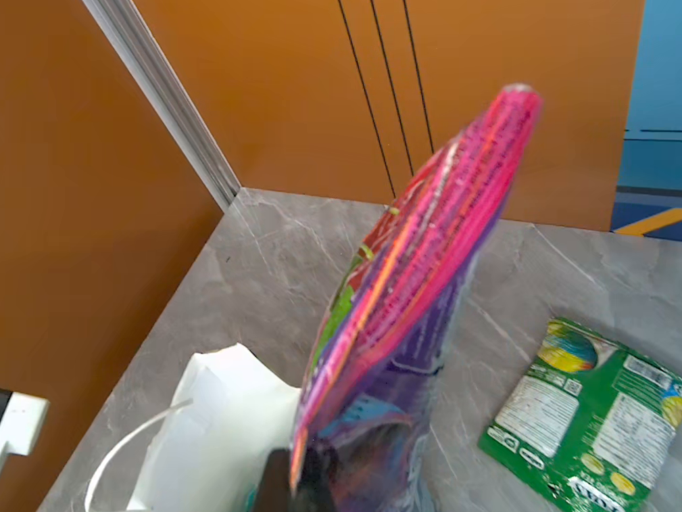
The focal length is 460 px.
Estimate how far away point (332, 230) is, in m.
0.741
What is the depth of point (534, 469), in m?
0.431
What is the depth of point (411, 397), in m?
0.106
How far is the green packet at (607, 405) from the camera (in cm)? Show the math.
Physical span ~ 15.7 cm
Edges: (551, 501), (639, 354)
Span in the image = sqrt((639 - 551)**2 + (501 - 354)**2) = 171 px
Depth = focal length * physical span / span in the image = 460 * 15.7 / 171 = 42.2 cm
